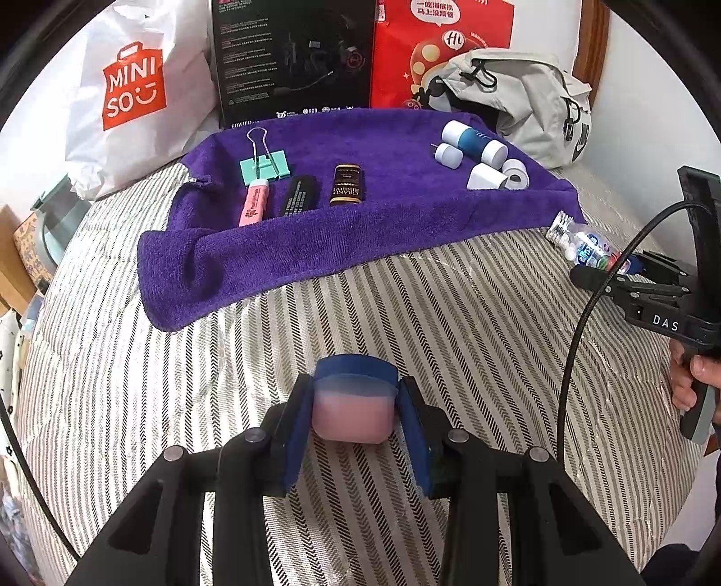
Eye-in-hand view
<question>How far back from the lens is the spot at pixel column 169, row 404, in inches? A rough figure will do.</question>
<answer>5 in</answer>
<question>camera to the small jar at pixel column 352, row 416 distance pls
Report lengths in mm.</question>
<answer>104 mm</answer>
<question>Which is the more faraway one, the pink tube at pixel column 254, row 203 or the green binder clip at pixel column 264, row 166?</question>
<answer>the green binder clip</answer>
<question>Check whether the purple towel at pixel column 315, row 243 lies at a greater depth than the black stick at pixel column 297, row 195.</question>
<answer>no</answer>
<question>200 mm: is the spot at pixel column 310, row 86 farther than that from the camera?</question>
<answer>yes</answer>
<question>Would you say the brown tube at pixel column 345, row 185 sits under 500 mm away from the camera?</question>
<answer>yes</answer>
